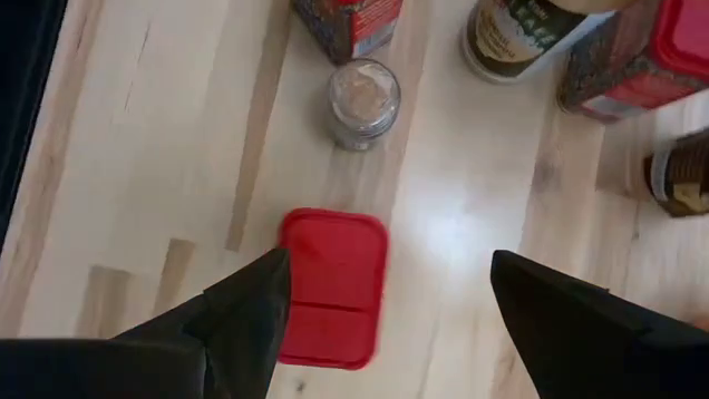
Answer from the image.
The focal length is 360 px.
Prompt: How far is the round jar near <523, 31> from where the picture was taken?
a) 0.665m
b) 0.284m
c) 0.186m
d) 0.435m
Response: c

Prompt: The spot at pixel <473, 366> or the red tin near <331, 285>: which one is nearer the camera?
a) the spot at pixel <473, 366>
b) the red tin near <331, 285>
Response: b

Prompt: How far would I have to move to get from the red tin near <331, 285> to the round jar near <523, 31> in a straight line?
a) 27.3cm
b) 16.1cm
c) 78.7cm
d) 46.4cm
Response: b

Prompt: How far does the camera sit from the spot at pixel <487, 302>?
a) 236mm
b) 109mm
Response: a

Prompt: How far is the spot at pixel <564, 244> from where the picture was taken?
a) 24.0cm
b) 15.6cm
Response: a

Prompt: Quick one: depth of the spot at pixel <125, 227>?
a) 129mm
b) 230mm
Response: b

